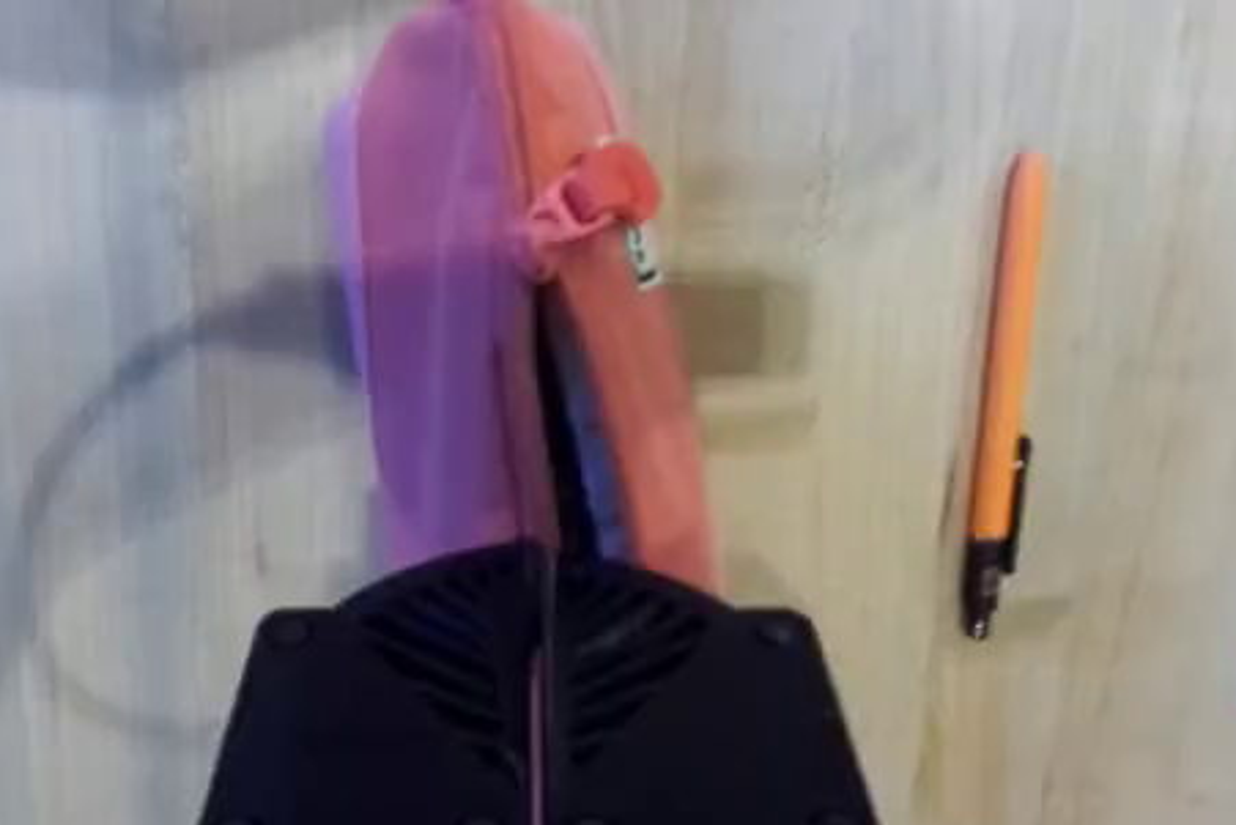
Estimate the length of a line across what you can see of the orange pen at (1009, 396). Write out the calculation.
True size ≈ 14.5 cm
Edges: (982, 638), (1037, 156)
Size in pixels = √((1037 − 982)² + (638 − 156)²) = 485 px
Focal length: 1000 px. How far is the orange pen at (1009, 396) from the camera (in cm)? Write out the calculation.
Distance = focal length × true size ÷ size in pixels = 1000 × 14.5 ÷ 485 = 29.9 cm
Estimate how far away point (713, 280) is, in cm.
29.0
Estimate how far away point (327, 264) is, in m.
0.281
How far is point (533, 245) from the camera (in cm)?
18.6
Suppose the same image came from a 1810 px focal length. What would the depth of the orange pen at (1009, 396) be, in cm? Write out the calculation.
Distance = focal length × true size ÷ size in pixels = 1810 × 14.5 ÷ 485 = 54.1 cm
